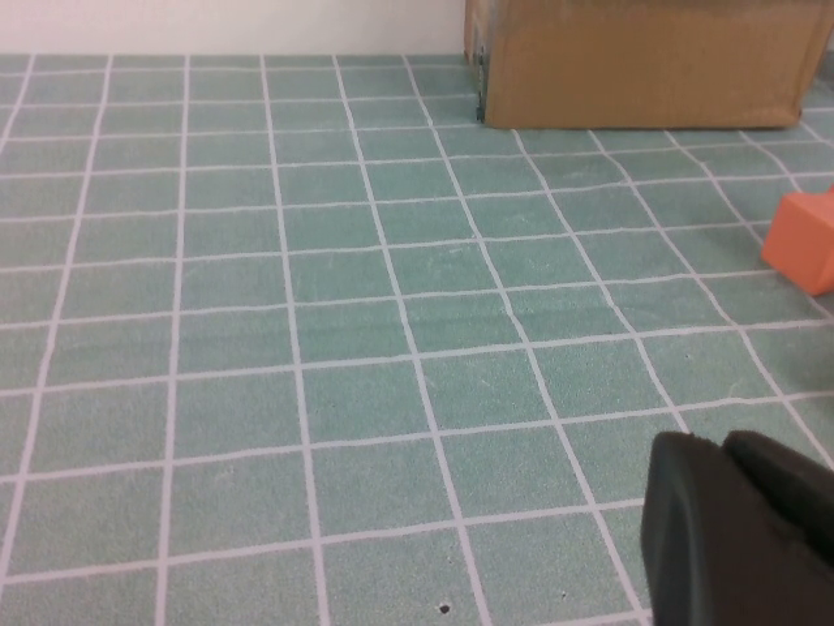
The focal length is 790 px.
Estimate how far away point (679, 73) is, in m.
0.466
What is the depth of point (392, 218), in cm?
40.4
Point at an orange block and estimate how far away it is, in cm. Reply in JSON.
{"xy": [798, 248], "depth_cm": 36.5}
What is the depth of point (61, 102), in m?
0.476
